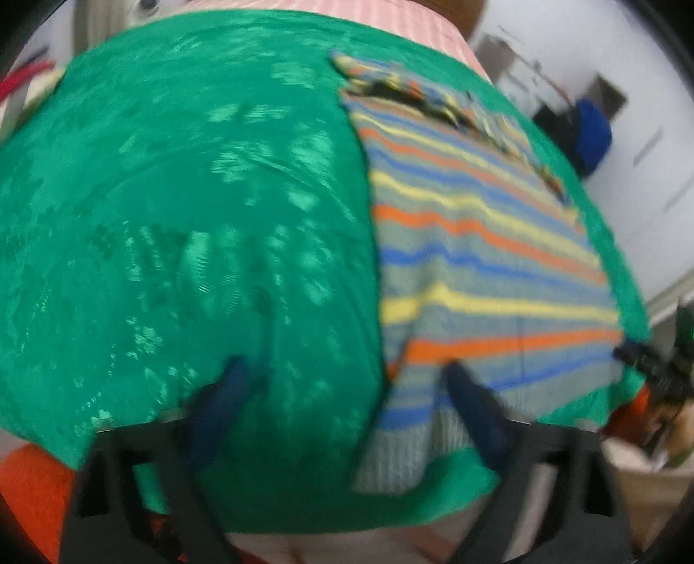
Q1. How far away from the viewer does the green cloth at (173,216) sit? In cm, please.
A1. roughly 10.6 centimeters

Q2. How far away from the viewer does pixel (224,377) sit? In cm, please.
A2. roughly 8.2 centimeters

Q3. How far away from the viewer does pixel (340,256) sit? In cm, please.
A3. roughly 12.5 centimeters

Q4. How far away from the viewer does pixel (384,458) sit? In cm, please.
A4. roughly 9.5 centimeters

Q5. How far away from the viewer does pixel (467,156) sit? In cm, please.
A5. roughly 21.4 centimeters

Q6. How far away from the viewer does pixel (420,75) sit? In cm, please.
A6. roughly 33.4 centimeters

